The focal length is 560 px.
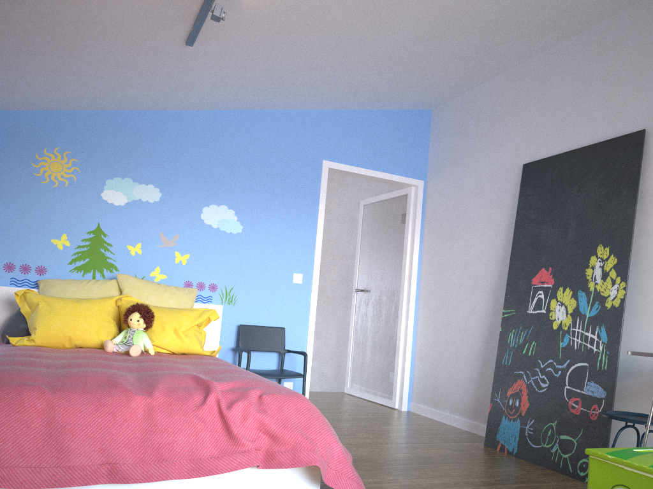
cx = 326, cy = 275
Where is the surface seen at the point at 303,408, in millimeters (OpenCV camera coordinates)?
(-102, 581, 2463)

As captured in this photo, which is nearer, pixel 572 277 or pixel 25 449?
pixel 25 449

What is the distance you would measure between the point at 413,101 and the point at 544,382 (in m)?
2.71

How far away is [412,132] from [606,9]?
6.72 feet

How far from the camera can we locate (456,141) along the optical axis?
4928mm

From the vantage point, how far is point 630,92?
3378 mm

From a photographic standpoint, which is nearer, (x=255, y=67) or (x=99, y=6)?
(x=99, y=6)

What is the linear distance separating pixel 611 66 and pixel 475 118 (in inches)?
51.9

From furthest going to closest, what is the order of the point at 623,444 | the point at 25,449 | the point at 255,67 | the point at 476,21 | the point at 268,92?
the point at 268,92
the point at 255,67
the point at 476,21
the point at 623,444
the point at 25,449

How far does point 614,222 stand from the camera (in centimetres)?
328

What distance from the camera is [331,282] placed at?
700 centimetres

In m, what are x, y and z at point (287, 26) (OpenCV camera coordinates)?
(-0.22, -1.37, 3.11)

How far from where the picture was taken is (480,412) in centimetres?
428

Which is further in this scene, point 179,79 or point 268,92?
point 268,92

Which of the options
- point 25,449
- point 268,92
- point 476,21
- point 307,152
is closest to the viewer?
point 25,449

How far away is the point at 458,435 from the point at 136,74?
10.9 feet

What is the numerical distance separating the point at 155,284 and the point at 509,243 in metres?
2.59

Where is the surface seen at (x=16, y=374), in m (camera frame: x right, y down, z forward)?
(-1.22, 0.39, 2.22)

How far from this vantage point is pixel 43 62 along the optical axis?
318 cm

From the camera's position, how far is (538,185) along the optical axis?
3.91 m

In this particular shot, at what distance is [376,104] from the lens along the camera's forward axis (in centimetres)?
491

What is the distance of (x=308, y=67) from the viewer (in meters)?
3.80

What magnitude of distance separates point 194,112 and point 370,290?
8.06ft
